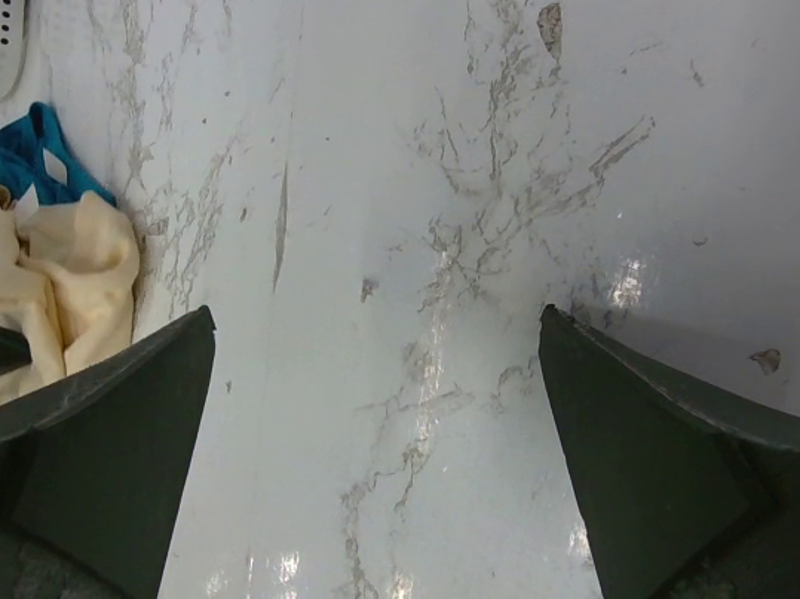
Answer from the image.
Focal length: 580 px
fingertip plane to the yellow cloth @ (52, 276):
12.7 cm
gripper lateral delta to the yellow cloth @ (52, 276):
Left by 19.3 cm
